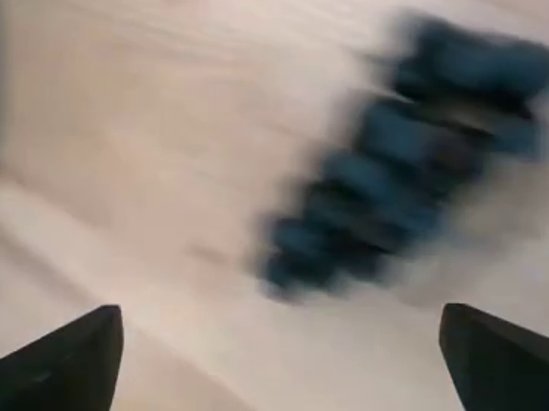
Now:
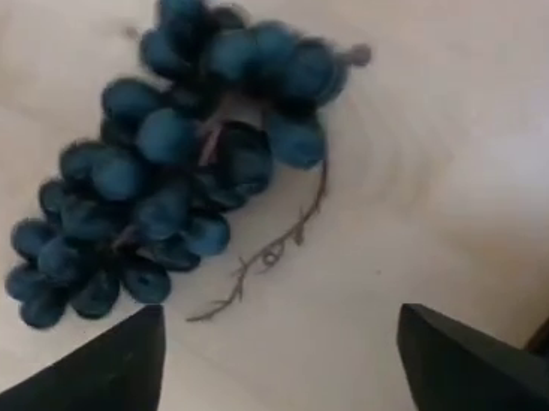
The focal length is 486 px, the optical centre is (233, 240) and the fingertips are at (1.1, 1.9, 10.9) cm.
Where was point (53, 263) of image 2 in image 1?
[297, 251]
